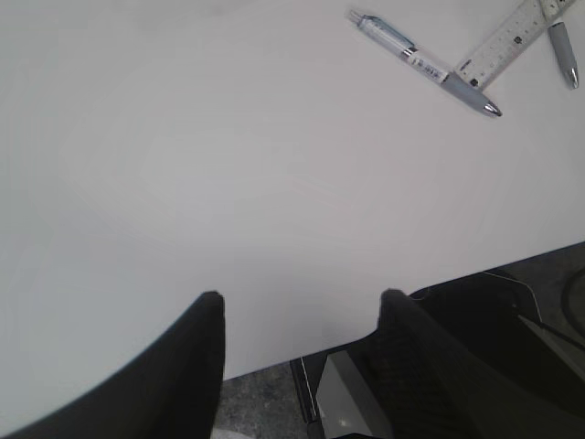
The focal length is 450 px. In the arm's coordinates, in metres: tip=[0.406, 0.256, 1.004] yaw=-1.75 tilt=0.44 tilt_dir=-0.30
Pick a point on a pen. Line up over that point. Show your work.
Pen: at (420, 62)
Where the gripper would land: (281, 265)
Error right in the image ~ 0.111 m
Error up in the image ~ 0.163 m
Image right, in the arm's axes = (cos(yaw), sin(yaw)) = (cos(-1.75), sin(-1.75)) = (-0.178, -0.984)
Image up, in the arm's axes = (-sin(yaw), cos(yaw)) = (0.984, -0.178)
Move = error right * image right + error up * image up = 0.111 * (-0.178, -0.984) + 0.163 * (0.984, -0.178) = (0.141, -0.138) m
Target = tip + move = (0.406, 0.256) + (0.141, -0.138) = (0.547, 0.118) m
Distance to move = sqrt(0.141**2 + (-0.138)**2) = 0.197 m
Lined up before moving (within 0.02 m)? 0.197 >= 0.02, so no
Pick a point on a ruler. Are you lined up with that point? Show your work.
Ruler: at (512, 37)
Where the gripper would land: (281, 265)
Error right in the image ~ 0.189 m
Error up in the image ~ 0.189 m
Image right, in the arm's axes = (cos(yaw), sin(yaw)) = (cos(-1.75), sin(-1.75)) = (-0.178, -0.984)
Image up, in the arm's axes = (-sin(yaw), cos(yaw)) = (0.984, -0.178)
Move = error right * image right + error up * image up = 0.189 * (-0.178, -0.984) + 0.189 * (0.984, -0.178) = (0.152, -0.220) m
Target = tip + move = (0.406, 0.256) + (0.152, -0.220) = (0.558, 0.036) m
Distance to move = sqrt(0.152**2 + (-0.220)**2) = 0.267 m
Lined up (within 0.02 m)? 0.267 >= 0.02, so no
